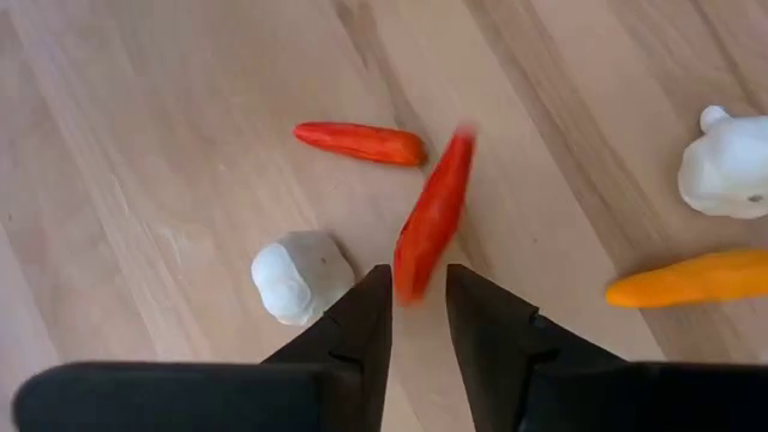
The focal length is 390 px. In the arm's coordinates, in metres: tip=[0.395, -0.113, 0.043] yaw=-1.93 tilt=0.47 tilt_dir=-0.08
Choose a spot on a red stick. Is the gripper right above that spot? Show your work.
Red stick: pixel (433, 216)
Going straight down, the gripper lands at: (428, 280)
Error right in the image ≈ 0.003 m
Error up in the image ≈ 0.024 m
Image right, in the arm's axes = (cos(yaw), sin(yaw)) = (cos(-1.93), sin(-1.93)) = (-0.352, -0.936)
Image up, in the arm's axes = (-sin(yaw), cos(yaw)) = (0.936, -0.352)
Move = error right × image right + error up × image up = 0.003 × (-0.352, -0.936) + 0.024 × (0.936, -0.352) = (0.021, -0.011) m
Target = tip + move = (0.395, -0.113) + (0.021, -0.011) = (0.416, -0.124) m
Length of the move = √(0.021² + (-0.011)²) = 0.024 m
Lined up (within 0.02 m)? 0.024 ≥ 0.02, so no
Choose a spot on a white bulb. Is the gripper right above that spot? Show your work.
White bulb: pixel (300, 276)
Going straight down, the gripper lands at: (428, 280)
Error right in the image ≈ -0.042 m
Error up in the image ≈ 0.002 m
Image right, in the arm's axes = (cos(yaw), sin(yaw)) = (cos(-1.93), sin(-1.93)) = (-0.352, -0.936)
Image up, in the arm's axes = (-sin(yaw), cos(yaw)) = (0.936, -0.352)
Move = error right × image right + error up × image up = -0.042 × (-0.352, -0.936) + 0.002 × (0.936, -0.352) = (0.017, 0.039) m
Target = tip + move = (0.395, -0.113) + (0.017, 0.039) = (0.412, -0.074) m
Length of the move = √(0.017² + 0.039²) = 0.043 m
Lined up (within 0.02 m)? 0.043 ≥ 0.02, so no
